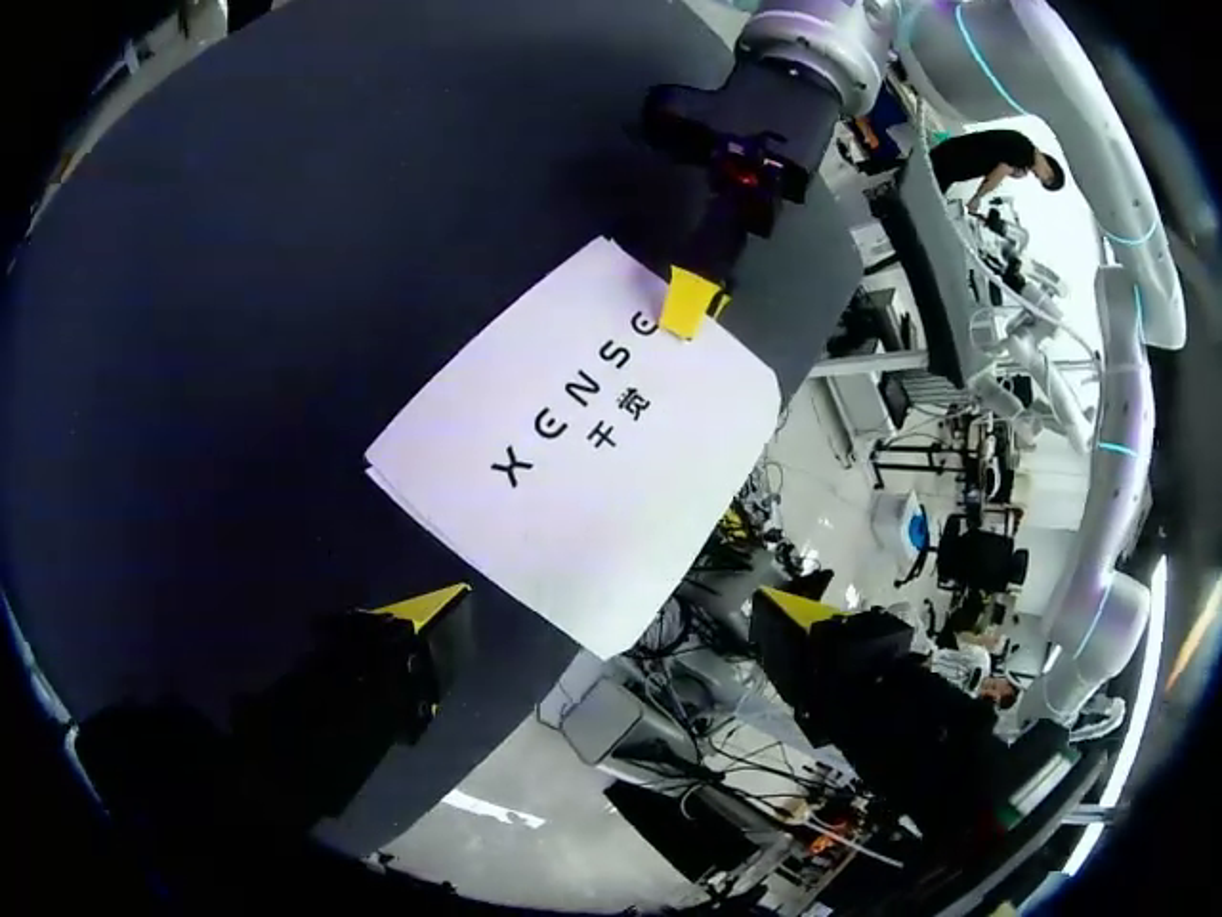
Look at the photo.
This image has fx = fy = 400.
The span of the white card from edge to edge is 157 mm.
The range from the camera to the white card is 200 mm.
